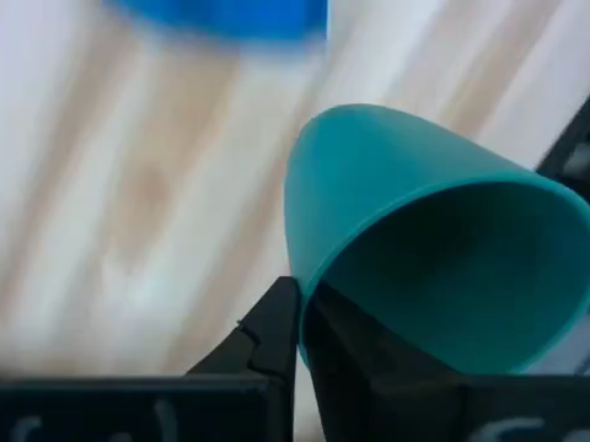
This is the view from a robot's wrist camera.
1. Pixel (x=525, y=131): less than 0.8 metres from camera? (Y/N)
Y
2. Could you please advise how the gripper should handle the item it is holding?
Please grip its rim gently but firmly, so that it neither slips nor gets squashed.
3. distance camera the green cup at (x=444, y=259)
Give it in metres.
0.148 metres
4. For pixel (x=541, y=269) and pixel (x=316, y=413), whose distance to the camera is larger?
pixel (x=316, y=413)
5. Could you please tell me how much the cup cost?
Sorry, the photo can't show that.
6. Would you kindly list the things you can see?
A teal cup, black gripper fingers, a blue object and a striped wood-like surface.
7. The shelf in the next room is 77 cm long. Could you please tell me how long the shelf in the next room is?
It is 77 cm long.
